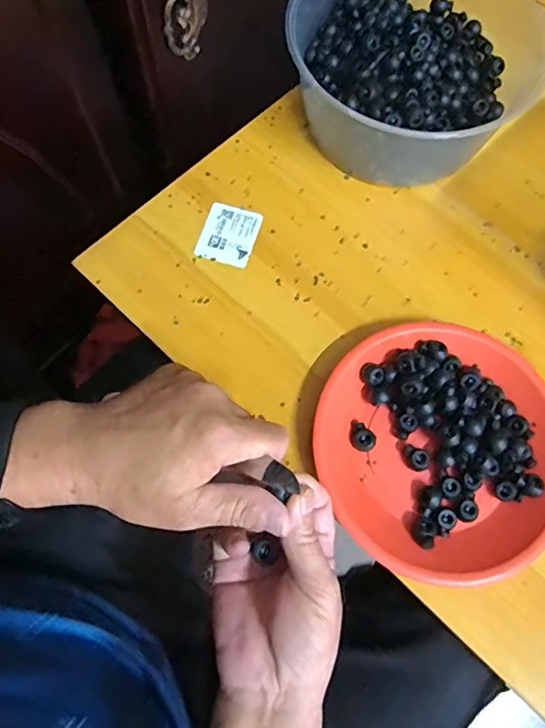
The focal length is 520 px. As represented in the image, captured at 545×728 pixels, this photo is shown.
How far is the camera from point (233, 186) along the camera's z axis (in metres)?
0.498

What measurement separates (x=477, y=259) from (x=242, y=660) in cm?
37.8

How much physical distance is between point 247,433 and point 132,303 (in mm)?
208

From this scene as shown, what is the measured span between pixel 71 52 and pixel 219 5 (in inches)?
5.91

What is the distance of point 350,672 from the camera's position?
40.7 centimetres

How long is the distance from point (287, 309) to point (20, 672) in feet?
1.027

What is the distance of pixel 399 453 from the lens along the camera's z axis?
1.385ft

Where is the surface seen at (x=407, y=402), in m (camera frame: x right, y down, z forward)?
(0.106, 0.030, 0.410)

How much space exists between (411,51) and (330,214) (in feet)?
0.524

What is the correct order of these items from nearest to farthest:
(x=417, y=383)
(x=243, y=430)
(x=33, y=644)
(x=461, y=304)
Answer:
(x=243, y=430), (x=33, y=644), (x=417, y=383), (x=461, y=304)

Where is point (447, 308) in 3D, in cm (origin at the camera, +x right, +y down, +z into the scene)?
(15.8, -5.0, 46.4)

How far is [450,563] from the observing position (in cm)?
37.8

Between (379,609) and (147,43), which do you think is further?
(147,43)

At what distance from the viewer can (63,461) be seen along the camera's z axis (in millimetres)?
294

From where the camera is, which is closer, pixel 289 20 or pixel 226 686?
pixel 226 686

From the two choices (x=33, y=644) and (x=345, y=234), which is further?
(x=345, y=234)

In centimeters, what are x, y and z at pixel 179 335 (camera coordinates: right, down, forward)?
(-8.0, -2.5, 45.3)

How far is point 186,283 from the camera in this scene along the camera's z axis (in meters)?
0.469

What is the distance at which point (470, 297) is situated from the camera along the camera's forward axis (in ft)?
1.531

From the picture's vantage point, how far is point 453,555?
0.383m

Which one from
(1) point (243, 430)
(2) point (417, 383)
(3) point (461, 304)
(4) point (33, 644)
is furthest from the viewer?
(3) point (461, 304)

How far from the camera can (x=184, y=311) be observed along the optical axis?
0.460m

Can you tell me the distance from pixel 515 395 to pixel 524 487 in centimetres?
7.5
